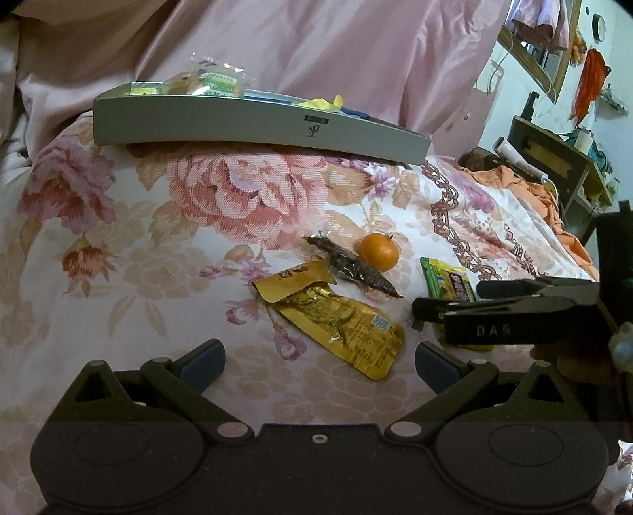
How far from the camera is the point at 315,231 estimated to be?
0.889 ft

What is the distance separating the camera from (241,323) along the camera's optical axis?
6.98 inches

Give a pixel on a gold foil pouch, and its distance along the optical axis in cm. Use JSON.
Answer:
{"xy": [337, 317], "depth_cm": 19.8}

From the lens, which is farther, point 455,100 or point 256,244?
point 455,100

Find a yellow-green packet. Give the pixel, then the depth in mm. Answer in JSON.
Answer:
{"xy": [449, 279], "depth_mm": 275}

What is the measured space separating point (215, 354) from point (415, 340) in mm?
148

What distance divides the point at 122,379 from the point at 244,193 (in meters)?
0.194

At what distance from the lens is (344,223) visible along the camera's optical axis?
0.292 metres

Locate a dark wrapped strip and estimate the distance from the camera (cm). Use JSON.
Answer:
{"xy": [353, 265], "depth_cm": 24.1}

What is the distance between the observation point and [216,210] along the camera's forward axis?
0.231 metres

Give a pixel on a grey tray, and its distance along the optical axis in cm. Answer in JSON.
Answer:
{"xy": [253, 123], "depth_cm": 20.8}

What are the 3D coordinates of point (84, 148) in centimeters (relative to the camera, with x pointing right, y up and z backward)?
(-19.8, 10.5, -17.3)

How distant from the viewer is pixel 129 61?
10.45 inches

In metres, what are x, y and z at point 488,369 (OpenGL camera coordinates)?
(0.056, -0.032, -0.084)

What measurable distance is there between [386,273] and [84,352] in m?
0.240

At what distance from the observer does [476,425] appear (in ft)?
0.179

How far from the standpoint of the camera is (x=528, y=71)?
29.40 inches

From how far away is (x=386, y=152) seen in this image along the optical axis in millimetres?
295

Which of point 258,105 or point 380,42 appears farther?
point 380,42

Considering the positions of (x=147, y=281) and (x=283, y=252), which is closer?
(x=147, y=281)

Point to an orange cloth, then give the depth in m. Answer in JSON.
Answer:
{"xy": [514, 182], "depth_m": 0.687}

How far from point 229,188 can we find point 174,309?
11.7cm
